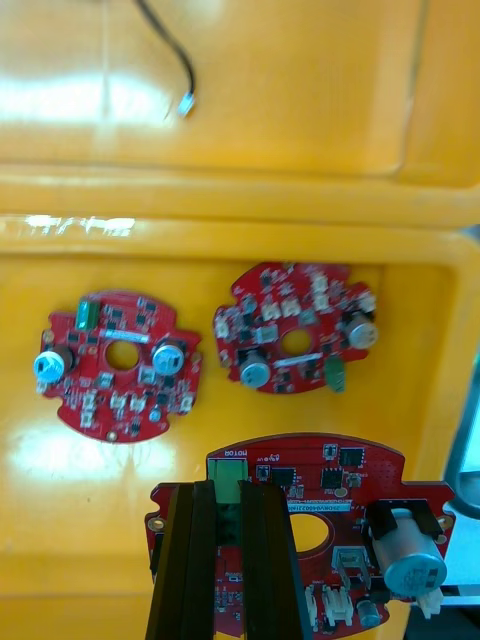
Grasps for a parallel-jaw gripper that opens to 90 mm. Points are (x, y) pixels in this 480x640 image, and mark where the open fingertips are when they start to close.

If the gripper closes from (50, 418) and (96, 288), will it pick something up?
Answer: Yes

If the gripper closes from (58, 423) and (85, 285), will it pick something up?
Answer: Yes

